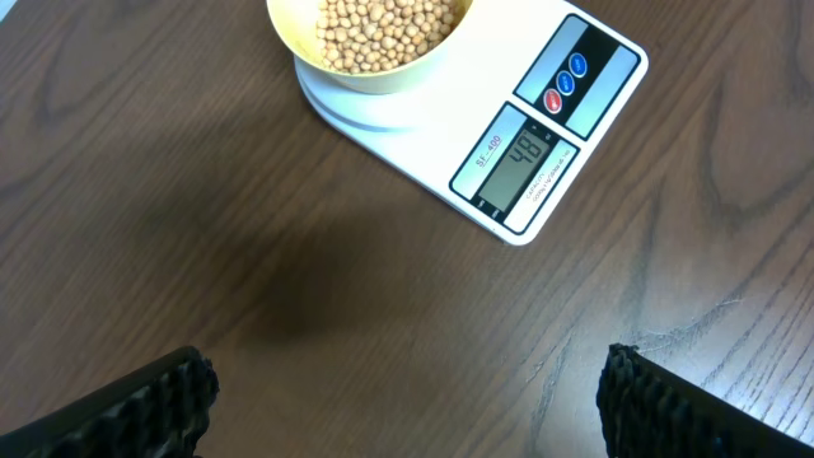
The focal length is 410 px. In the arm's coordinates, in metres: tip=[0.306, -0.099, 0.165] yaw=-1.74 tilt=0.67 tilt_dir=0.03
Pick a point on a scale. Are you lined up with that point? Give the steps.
Scale: at (490, 132)
Going straight down, the gripper lands at: (449, 338)
Error right in the picture: about 0.028 m
Error up in the picture: about 0.126 m
Picture right, in the arm's axes = (cos(yaw), sin(yaw)) = (cos(-1.74), sin(-1.74)) = (-0.168, -0.986)
Picture up, in the arm's axes = (-sin(yaw), cos(yaw)) = (0.986, -0.168)
Move = error right * picture right + error up * picture up = 0.028 * (-0.168, -0.986) + 0.126 * (0.986, -0.168) = (0.120, -0.049) m
Goal = tip + move = (0.306, -0.099) + (0.120, -0.049) = (0.426, -0.148) m
Length of the move = sqrt(0.120^2 + (-0.049)^2) = 0.130 m
Lined up (within 0.02 m)? 0.130 >= 0.02, so no
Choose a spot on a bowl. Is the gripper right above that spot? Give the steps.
Bowl: at (391, 78)
Going straight down, the gripper lands at: (449, 338)
Error right in the picture: about -0.025 m
Error up in the picture: about 0.136 m
Picture right, in the arm's axes = (cos(yaw), sin(yaw)) = (cos(-1.74), sin(-1.74)) = (-0.168, -0.986)
Picture up, in the arm's axes = (-sin(yaw), cos(yaw)) = (0.986, -0.168)
Move = error right * picture right + error up * picture up = -0.025 * (-0.168, -0.986) + 0.136 * (0.986, -0.168) = (0.138, 0.002) m
Goal = tip + move = (0.306, -0.099) + (0.138, 0.002) = (0.444, -0.097) m
Length of the move = sqrt(0.138^2 + 0.002^2) = 0.138 m
Lined up (within 0.02 m)? 0.138 >= 0.02, so no
